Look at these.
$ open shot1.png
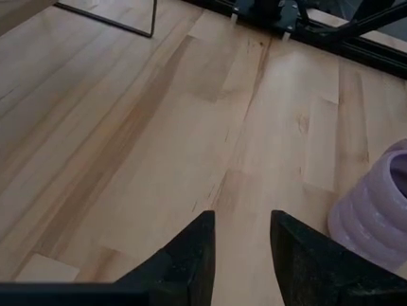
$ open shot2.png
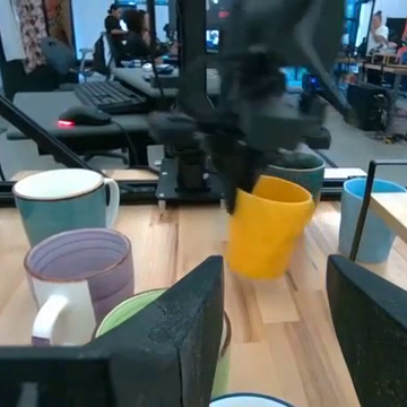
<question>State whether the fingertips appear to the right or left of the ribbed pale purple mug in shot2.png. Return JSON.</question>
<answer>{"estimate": "right"}</answer>
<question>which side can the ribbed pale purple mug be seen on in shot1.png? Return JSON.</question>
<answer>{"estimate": "right"}</answer>
